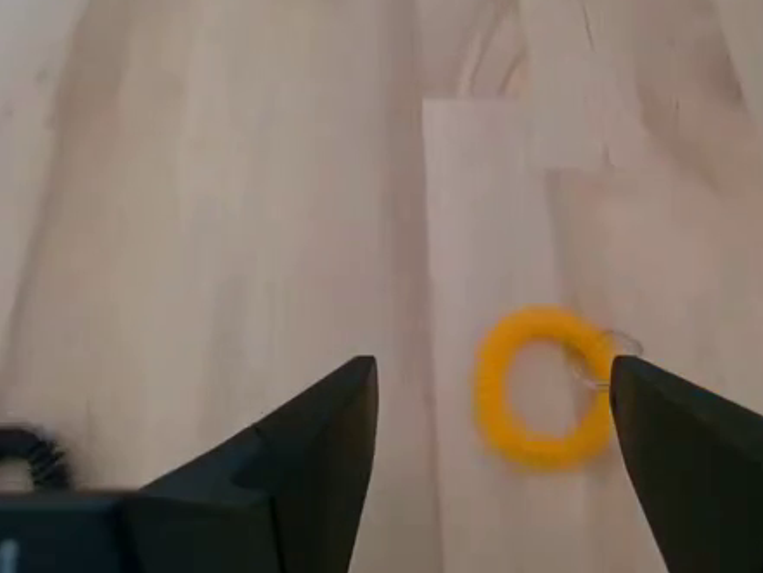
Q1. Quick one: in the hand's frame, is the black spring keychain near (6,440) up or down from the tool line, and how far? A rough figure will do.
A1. 0.04 meters down.

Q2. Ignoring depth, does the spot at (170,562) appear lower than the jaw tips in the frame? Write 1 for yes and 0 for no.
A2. 1.

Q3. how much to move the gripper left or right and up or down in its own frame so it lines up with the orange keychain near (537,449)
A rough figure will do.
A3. 0.02 meters right and 0.05 meters down.

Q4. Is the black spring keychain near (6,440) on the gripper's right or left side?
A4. Left.

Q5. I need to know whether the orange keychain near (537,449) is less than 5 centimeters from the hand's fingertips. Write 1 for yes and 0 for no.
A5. 0

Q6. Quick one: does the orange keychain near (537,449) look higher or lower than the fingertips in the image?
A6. Lower.

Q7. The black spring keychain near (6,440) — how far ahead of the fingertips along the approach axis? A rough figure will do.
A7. 0.04 meters.

